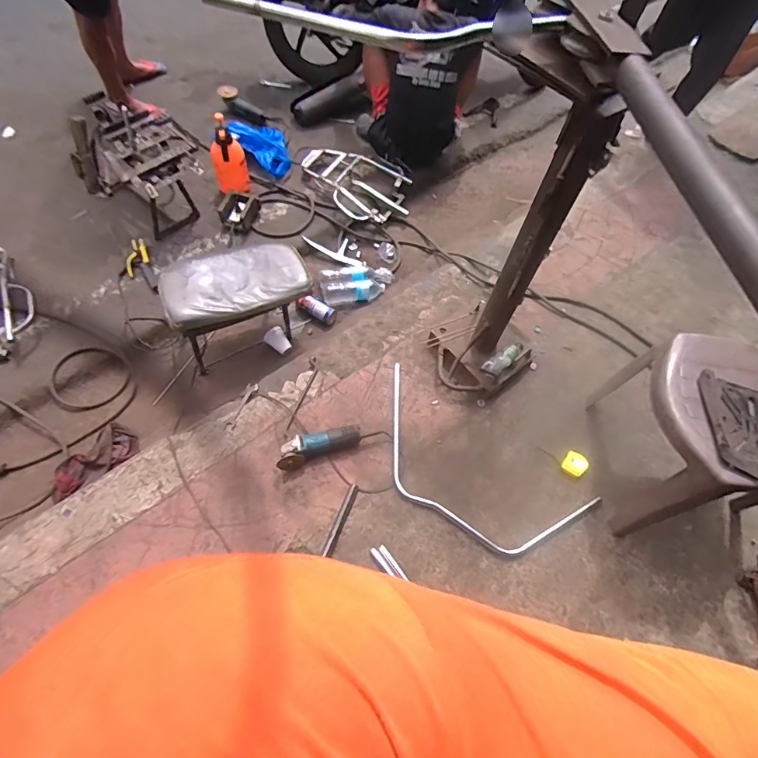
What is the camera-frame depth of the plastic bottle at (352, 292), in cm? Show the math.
Edge pixels: (321, 296), (384, 289)
Real size across the view ≈ 26.6 cm
Size in the image = √((384 - 321)² + (296 - 289)²) = 63 px
Focal length ≈ 440 px
Depth = focal length × real size / size in the image = 440 × 26.6 / 63 = 185.8 cm
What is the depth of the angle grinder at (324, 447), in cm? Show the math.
Edge pixels: (276, 463), (360, 430)
Real size across the view ≈ 27.8 cm
Size in the image = √((360 - 276)² + (463 - 430)²) = 90 px
Depth = focal length × real size / size in the image = 440 × 27.8 / 90 = 135.9 cm
